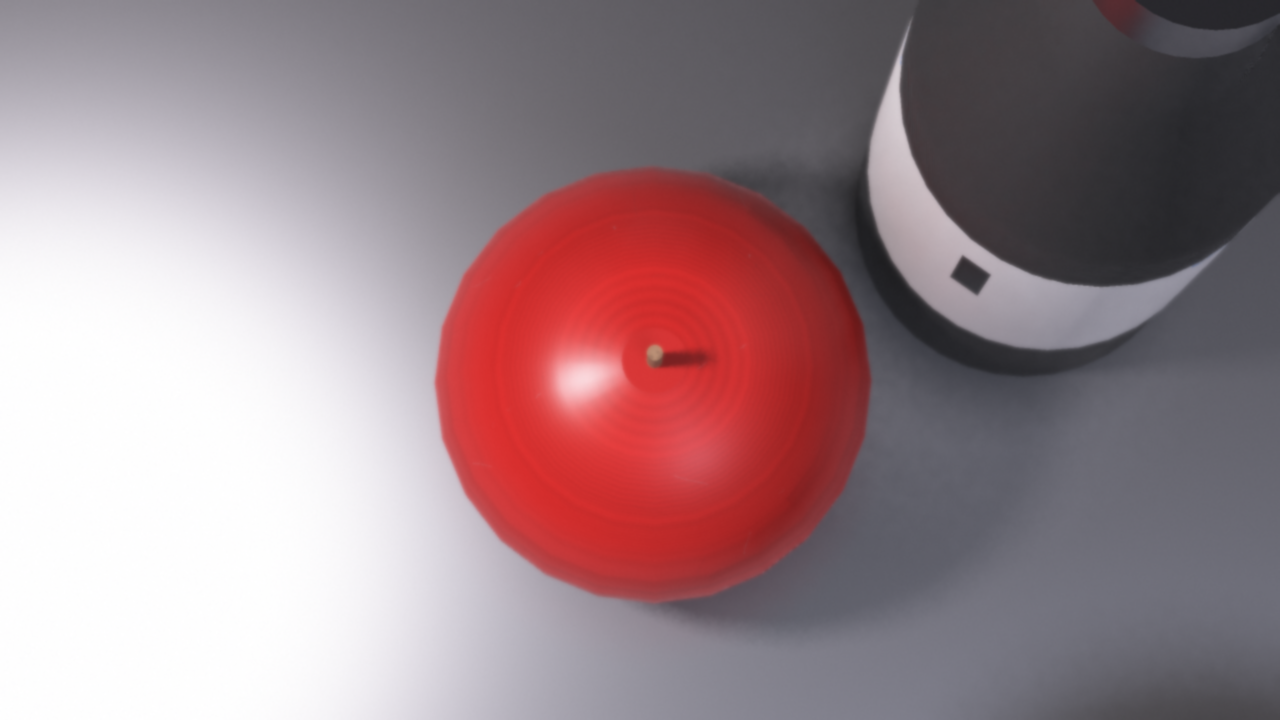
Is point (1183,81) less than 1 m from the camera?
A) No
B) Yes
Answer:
B) Yes
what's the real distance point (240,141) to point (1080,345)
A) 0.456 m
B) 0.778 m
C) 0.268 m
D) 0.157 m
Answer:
D) 0.157 m
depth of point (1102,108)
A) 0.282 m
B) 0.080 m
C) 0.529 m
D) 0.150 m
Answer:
C) 0.529 m
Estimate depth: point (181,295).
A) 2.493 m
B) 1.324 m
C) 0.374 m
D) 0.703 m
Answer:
D) 0.703 m
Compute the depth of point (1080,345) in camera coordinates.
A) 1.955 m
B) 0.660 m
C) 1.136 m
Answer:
B) 0.660 m
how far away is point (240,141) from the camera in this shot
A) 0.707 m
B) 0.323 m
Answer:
A) 0.707 m
